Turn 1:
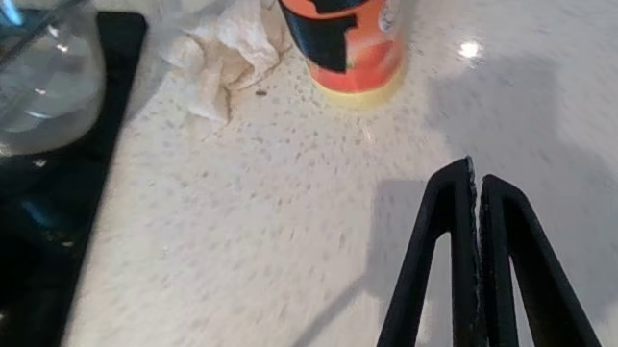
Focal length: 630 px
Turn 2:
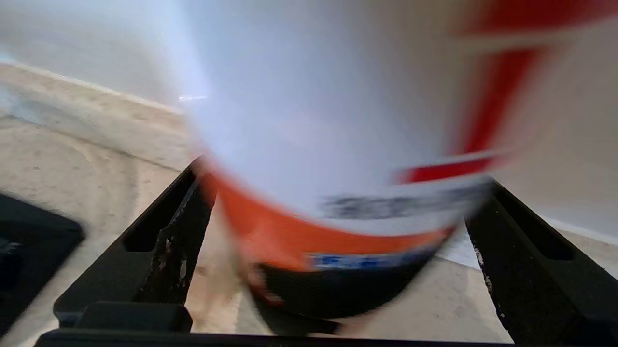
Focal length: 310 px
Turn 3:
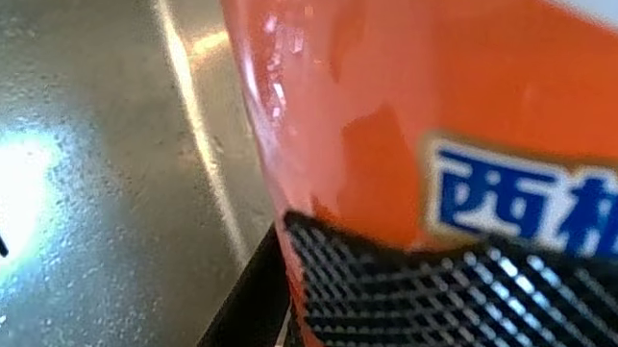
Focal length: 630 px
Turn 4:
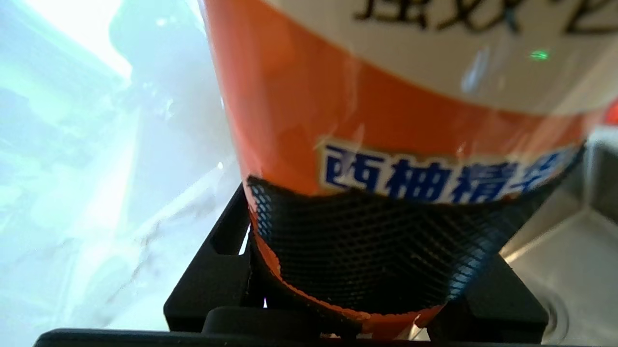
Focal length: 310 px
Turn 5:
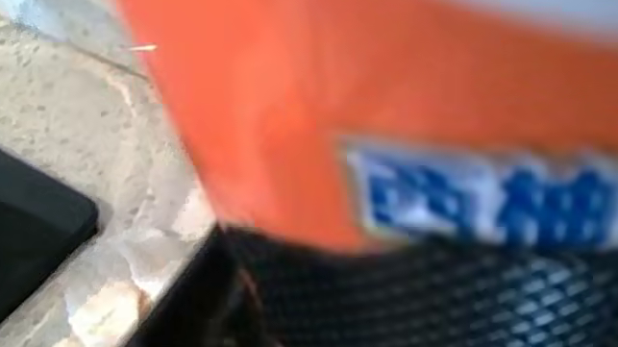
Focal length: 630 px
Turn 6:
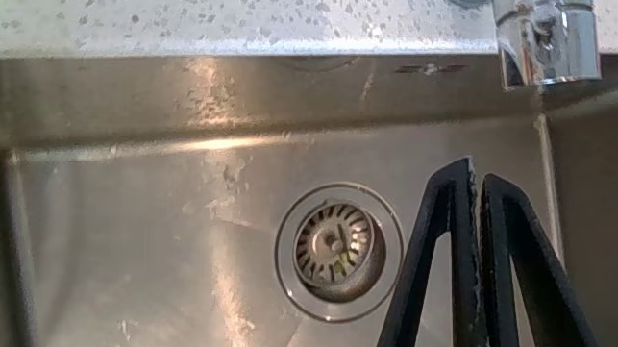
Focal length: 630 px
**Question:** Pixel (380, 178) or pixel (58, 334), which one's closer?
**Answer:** pixel (58, 334)

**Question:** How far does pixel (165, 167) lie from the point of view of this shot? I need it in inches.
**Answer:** 18.5 inches

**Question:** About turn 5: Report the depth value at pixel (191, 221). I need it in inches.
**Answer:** 7.4 inches

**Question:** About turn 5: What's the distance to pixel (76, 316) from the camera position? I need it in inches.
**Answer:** 6.7 inches

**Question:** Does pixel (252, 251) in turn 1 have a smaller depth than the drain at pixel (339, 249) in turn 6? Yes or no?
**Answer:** yes

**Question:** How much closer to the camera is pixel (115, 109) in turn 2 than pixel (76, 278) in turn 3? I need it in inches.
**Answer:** 10.8 inches

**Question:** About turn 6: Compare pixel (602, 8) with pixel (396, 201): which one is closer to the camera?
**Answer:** pixel (602, 8)

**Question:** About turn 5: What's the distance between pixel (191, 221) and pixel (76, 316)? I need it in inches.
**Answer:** 1.5 inches

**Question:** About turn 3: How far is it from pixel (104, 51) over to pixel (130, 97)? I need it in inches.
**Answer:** 1.4 inches

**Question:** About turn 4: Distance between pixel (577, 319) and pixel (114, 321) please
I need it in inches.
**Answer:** 31.8 inches

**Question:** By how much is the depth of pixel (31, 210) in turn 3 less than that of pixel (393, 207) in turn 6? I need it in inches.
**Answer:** 4.6 inches

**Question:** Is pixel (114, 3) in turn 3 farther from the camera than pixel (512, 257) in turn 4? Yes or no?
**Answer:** no

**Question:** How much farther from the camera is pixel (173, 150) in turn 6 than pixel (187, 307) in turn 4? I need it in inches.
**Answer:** 15.7 inches

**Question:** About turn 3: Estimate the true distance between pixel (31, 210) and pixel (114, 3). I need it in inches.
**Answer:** 5.8 inches

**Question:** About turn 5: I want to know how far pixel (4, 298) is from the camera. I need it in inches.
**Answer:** 7.0 inches

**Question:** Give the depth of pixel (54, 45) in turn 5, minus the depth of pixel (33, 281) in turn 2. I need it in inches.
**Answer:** 4.4 inches

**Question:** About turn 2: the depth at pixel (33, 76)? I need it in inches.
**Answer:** 7.3 inches

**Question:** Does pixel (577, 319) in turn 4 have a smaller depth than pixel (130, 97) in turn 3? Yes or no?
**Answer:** no

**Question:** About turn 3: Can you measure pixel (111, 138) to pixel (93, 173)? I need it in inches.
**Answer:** 1.1 inches

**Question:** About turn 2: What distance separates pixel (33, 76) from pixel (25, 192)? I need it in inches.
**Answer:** 2.7 inches

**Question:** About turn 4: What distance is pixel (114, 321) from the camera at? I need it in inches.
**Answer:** 20.0 inches

